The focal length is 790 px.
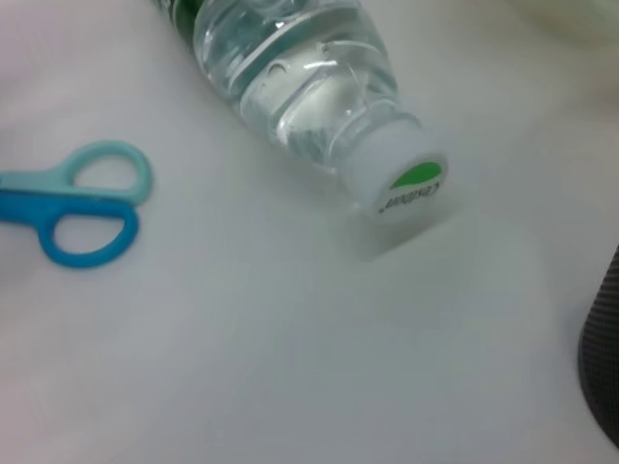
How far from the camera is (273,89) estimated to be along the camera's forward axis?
0.869 feet

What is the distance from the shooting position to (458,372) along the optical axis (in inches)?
9.83

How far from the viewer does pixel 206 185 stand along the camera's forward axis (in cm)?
30.3

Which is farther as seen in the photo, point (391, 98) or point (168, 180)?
point (168, 180)

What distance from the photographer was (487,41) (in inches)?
13.03

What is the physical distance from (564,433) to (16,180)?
0.216 metres

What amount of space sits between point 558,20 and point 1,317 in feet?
0.801

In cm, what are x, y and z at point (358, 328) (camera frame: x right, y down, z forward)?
(1.6, 3.2, 26.2)

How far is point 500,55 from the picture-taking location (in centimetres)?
32.5

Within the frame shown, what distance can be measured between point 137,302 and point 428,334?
0.100 m

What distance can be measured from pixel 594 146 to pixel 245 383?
0.156m

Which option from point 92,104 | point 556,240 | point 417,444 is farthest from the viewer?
point 92,104

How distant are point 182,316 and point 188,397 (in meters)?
0.030

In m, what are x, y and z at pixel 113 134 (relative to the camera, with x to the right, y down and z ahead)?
(-0.077, -0.039, 0.322)

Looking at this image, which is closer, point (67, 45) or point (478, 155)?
point (478, 155)

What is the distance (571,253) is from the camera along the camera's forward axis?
0.270 metres

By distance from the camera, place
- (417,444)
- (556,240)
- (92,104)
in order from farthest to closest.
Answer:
1. (92,104)
2. (556,240)
3. (417,444)

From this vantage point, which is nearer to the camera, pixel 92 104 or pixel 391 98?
pixel 391 98

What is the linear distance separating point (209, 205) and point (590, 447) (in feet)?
0.512

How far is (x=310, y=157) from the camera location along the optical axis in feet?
0.877

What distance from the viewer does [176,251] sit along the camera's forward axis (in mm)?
287

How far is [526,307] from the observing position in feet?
0.852

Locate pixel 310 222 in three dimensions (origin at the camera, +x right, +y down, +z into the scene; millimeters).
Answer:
(0, -4, 288)
